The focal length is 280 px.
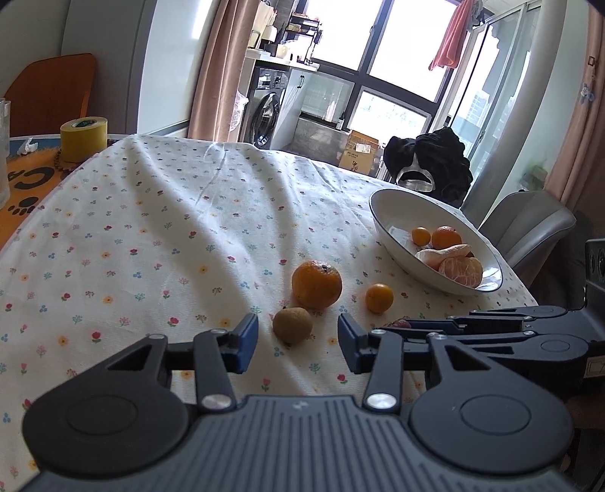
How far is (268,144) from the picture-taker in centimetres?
204.5

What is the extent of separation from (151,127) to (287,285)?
0.889 m

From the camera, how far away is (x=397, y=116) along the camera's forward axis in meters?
2.459

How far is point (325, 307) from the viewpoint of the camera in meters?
0.219

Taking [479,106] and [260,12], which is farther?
[479,106]

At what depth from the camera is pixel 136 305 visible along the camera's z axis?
17.1 cm

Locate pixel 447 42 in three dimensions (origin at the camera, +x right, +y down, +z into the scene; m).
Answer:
(1.070, -1.505, 1.385)

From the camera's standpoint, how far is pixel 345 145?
2.624 meters

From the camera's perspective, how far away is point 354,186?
0.459 meters

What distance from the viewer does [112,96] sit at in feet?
2.158

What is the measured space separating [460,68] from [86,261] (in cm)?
257.2

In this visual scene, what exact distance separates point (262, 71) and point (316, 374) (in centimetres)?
165.7

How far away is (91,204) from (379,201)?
0.343 m

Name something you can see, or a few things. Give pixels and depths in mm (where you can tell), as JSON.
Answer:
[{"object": "table", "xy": [159, 212], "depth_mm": 251}, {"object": "bowl", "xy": [382, 212]}]

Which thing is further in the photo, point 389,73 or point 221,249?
point 389,73

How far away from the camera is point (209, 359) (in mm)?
78

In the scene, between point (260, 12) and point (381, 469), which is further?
point (260, 12)

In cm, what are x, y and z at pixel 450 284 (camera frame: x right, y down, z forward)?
(15.2, 3.2, 25.2)
